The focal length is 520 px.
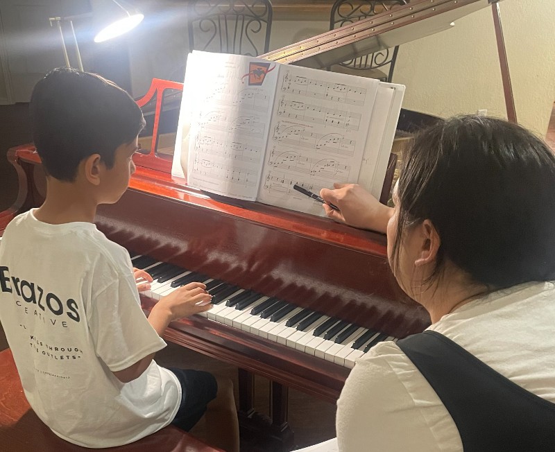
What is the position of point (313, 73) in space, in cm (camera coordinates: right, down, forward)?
(10, -43, 147)

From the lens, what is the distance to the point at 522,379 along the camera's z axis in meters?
0.67

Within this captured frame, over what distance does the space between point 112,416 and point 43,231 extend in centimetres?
48

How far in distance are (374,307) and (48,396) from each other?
2.79ft

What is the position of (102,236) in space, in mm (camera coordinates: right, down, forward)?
(-390, 24, 1160)

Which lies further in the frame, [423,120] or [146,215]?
[423,120]

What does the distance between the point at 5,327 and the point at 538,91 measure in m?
4.28

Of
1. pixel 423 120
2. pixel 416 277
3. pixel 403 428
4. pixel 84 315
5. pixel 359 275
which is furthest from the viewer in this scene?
pixel 423 120

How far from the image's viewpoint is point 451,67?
175 inches

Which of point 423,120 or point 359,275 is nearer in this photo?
point 359,275

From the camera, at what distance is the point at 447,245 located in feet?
2.59

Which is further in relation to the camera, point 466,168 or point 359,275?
point 359,275

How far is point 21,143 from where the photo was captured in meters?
5.73

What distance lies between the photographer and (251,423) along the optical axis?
2059 millimetres

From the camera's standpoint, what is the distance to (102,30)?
1.93 metres

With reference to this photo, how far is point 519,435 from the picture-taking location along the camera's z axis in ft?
2.17

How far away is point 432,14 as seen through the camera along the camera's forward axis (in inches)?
61.6

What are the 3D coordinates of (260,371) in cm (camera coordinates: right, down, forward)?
(-5, 40, 143)

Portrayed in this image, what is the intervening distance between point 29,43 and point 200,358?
5.93 metres

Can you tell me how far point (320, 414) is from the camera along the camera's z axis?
94.0 inches

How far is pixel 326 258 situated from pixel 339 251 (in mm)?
50

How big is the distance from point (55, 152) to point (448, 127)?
0.83 metres

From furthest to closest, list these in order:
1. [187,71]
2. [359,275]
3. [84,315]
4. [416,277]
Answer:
1. [187,71]
2. [359,275]
3. [84,315]
4. [416,277]
